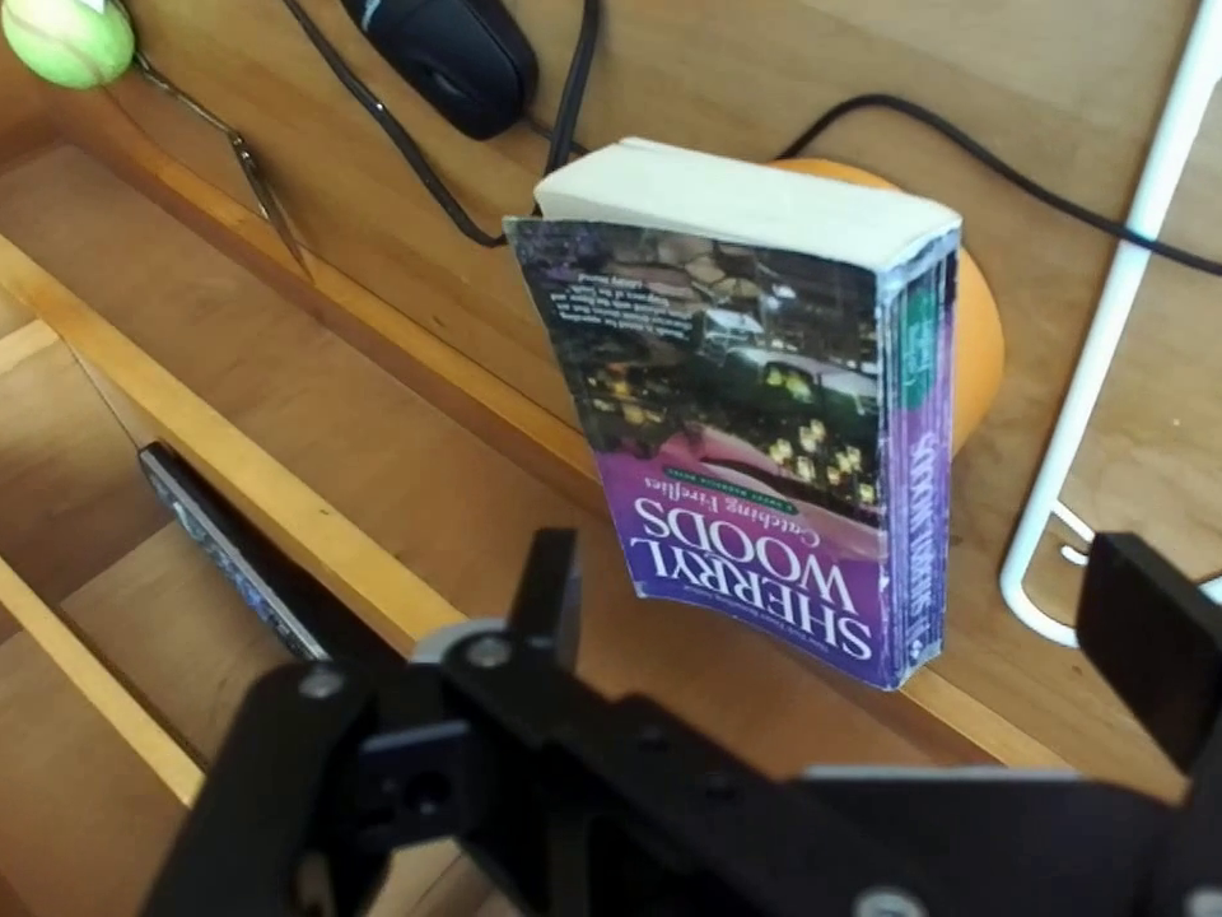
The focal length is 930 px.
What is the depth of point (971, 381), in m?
0.280
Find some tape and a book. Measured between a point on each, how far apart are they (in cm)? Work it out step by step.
Tape: pixel (979, 344), depth ≈ 27.6 cm
Book: pixel (746, 420), depth ≈ 25.6 cm
Offset across the image ≈ 7.5 cm
Depth offset = 27.6 − 25.6 = 2.0 cm
Straight-line distance = √(offset across the image² + depth offset²) = √(7.5² + 2.0²) = 7.8 cm
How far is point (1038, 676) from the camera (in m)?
0.374
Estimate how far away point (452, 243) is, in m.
0.461
